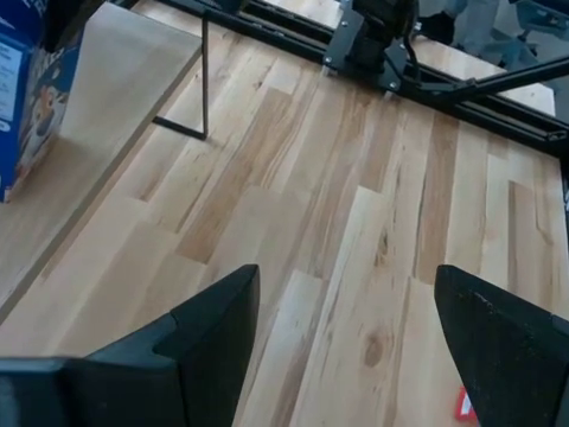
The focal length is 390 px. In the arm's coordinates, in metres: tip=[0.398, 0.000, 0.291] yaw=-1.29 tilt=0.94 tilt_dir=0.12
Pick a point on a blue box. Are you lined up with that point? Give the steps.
Blue box: at (2, 81)
Spot straight below the gripper: (260, 410)
Gap right in the picture ≈ -0.155 m
Gap up in the picture ≈ 0.111 m
Picture right, in the arm's axes = (cos(yaw), sin(yaw)) = (cos(-1.29), sin(-1.29)) = (0.277, -0.961)
Picture up, in the arm's axes = (-sin(yaw), cos(yaw)) = (0.961, 0.277)
Move = gap right · picture right + gap up · picture up = -0.155 · (0.277, -0.961) + 0.111 · (0.961, 0.277) = (0.064, 0.180) m
New position = tip + move = (0.398, 0.000) + (0.064, 0.180) = (0.462, 0.180) m
Distance to move = √(0.064² + 0.180²) = 0.191 m
Lined up (within 0.02 m)? 0.191 ≥ 0.02, so no
